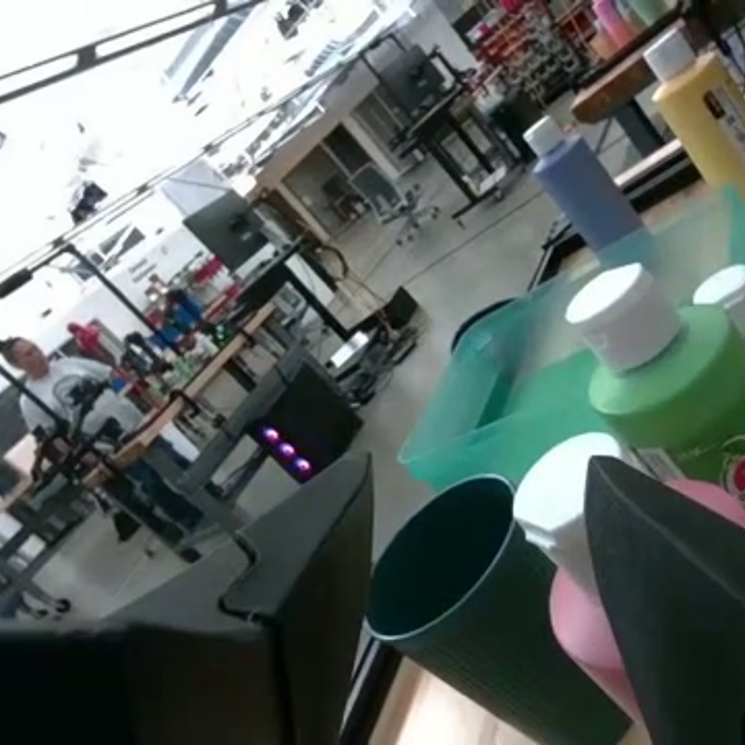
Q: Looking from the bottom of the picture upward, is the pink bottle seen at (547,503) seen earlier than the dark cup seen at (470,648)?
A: no
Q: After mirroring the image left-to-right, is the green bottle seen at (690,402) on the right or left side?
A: left
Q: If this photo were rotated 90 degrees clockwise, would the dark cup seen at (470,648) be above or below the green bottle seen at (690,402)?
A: above
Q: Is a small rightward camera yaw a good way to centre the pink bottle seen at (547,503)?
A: yes
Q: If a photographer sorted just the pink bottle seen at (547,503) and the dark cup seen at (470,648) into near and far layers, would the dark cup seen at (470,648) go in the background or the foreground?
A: the background
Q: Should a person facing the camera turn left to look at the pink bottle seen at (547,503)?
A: yes
